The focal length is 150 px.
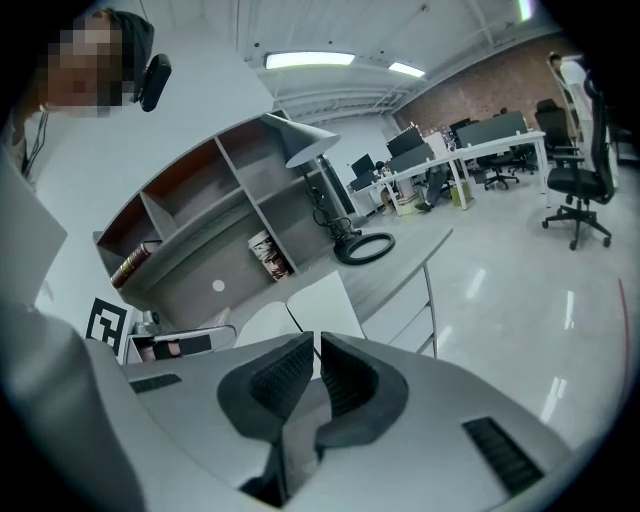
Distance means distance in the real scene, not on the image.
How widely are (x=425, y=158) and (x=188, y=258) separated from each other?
258.2 centimetres

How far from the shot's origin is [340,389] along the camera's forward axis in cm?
7.7

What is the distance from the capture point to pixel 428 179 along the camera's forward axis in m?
2.067

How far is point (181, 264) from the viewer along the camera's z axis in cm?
46.8

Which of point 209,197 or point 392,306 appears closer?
point 392,306

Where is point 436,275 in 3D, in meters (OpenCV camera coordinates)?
(0.928, 0.142, 1.011)

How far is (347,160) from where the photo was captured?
319.8cm

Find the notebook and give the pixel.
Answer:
(324, 298)

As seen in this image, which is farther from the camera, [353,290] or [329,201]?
[329,201]

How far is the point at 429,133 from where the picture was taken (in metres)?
1.442

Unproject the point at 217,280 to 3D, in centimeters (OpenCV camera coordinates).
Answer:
(-40.0, 9.1, 52.9)

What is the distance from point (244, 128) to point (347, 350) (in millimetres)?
636

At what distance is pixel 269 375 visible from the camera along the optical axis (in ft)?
0.200

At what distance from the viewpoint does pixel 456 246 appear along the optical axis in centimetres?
111.9

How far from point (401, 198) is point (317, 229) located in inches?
101.11

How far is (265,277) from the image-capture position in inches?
23.24

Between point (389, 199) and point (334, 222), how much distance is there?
10.195ft

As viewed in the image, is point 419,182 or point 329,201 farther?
point 419,182
